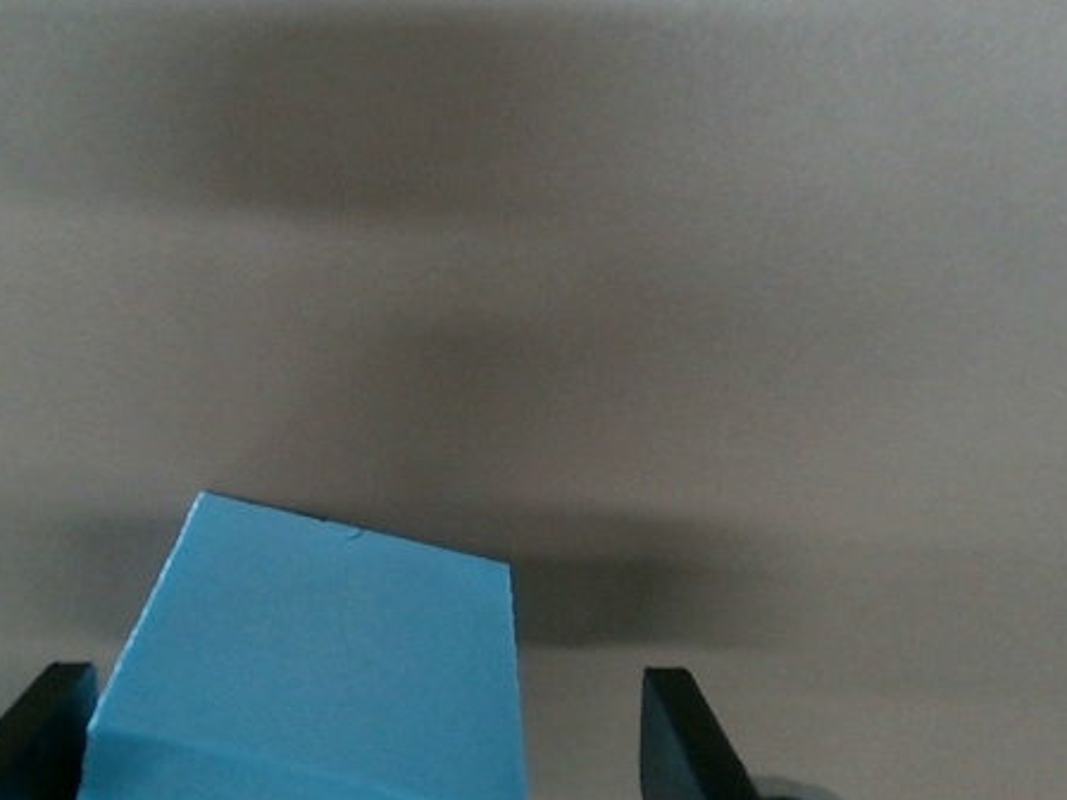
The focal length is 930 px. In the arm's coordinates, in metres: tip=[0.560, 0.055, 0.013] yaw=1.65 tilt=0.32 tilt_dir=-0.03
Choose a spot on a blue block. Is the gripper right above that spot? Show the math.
Blue block: pixel (306, 710)
Going straight down, the gripper lands at: (379, 631)
Gap right in the picture ≈ -0.006 m
Gap up in the picture ≈ 0.022 m (as if seen from straight overhead; perspective puts the point's pixel below the landing spot)
Picture right, in the arm's axes = (cos(yaw), sin(yaw)) = (cos(1.65), sin(1.65)) = (-0.079, 0.997)
Picture up, in the arm's axes = (-sin(yaw), cos(yaw)) = (-0.997, -0.079)
Move = gap right * picture right + gap up * picture up = -0.006 * (-0.079, 0.997) + 0.022 * (-0.997, -0.079) = (-0.021, -0.008) m
Target = tip + move = (0.560, 0.055) + (-0.021, -0.008) = (0.539, 0.047) m
Distance to move = sqrt((-0.021)^2 + (-0.008)^2) = 0.022 m
Lined up (within 0.02 m)? 0.022 >= 0.02, so no
